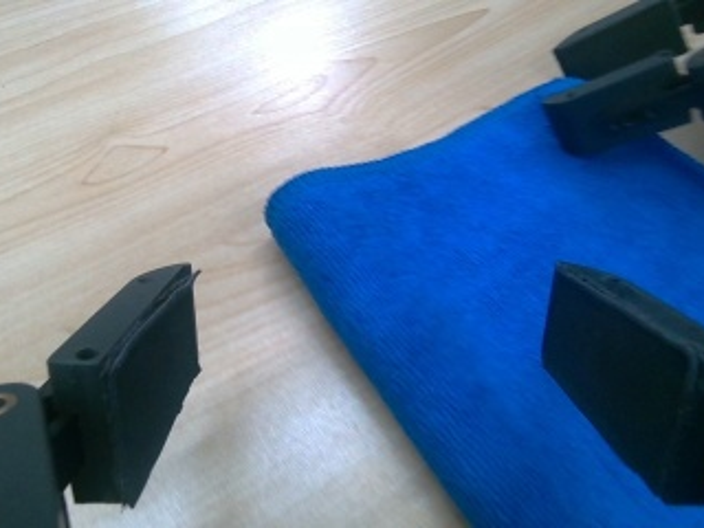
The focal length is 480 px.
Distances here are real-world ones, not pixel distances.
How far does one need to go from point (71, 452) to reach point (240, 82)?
6.59 inches

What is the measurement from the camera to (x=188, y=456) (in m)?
0.118

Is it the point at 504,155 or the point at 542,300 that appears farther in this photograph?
the point at 504,155

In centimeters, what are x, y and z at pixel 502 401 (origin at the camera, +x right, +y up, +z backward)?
(3.8, -3.5, -12.3)

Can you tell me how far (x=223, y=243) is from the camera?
0.152m

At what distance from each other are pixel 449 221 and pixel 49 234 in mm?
129

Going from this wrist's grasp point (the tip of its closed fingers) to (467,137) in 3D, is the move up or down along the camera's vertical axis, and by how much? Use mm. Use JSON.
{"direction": "up", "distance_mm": 53}

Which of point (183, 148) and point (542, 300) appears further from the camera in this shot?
point (183, 148)

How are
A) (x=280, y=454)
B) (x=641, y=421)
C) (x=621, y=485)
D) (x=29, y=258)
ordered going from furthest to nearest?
(x=29, y=258)
(x=280, y=454)
(x=621, y=485)
(x=641, y=421)

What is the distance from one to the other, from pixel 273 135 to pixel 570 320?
12.8 cm

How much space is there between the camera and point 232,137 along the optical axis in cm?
17.8

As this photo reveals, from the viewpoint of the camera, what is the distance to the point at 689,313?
0.441 feet

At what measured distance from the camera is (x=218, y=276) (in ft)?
0.478

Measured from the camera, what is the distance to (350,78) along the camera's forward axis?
0.663 ft

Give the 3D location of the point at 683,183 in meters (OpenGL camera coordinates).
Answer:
(0.114, 0.028, -0.172)

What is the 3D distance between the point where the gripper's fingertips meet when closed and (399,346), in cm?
2.1

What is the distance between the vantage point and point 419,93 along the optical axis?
0.200 metres

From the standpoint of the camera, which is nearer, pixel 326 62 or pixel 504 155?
pixel 504 155

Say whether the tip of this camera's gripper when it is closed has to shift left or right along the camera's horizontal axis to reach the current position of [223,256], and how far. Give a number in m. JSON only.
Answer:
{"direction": "left", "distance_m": 0.043}

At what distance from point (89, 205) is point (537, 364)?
0.484ft

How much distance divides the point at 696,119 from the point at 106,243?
233 mm

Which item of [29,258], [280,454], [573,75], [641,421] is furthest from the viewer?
[573,75]

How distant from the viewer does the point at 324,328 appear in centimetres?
14.0

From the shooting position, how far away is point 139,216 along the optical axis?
155 millimetres

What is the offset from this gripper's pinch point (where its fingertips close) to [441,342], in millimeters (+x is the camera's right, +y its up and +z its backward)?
(22, -13, -15)

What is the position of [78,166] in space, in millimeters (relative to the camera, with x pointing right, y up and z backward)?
(-98, 35, -164)
